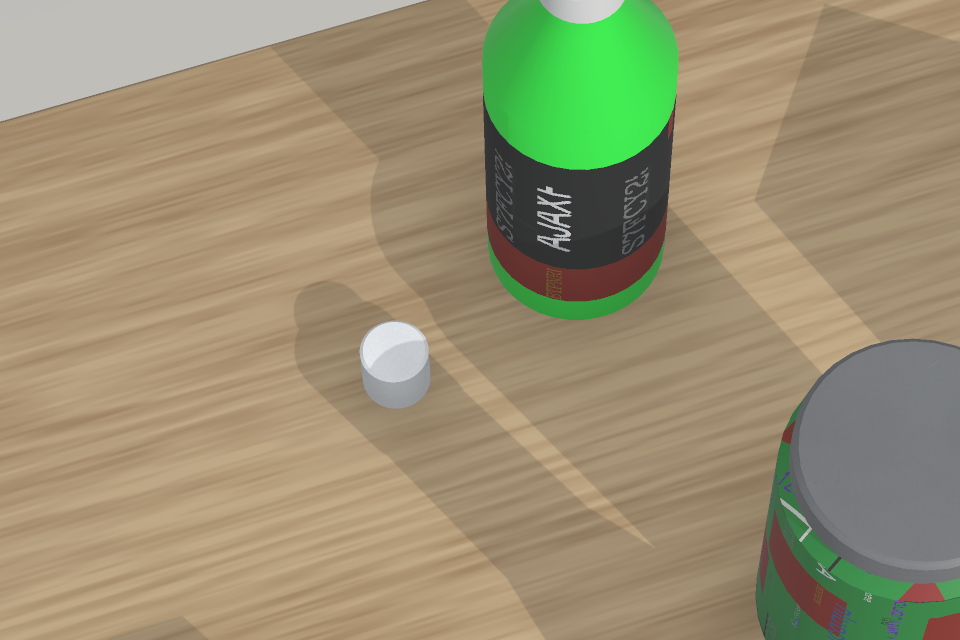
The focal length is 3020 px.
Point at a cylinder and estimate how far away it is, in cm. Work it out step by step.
Location: (395, 364)
Opposite edges: (392, 321), (398, 408)
Apparent size = sqrt((398 - 392)^2 + (408 - 321)^2) = 87 px
Real size ≈ 3.3 cm
Distance = focal length * real size / apparent size = 3020 * 3.3 / 87 = 114.6 cm
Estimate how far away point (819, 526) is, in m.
0.947
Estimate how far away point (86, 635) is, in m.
1.070
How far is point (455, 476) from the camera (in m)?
1.095
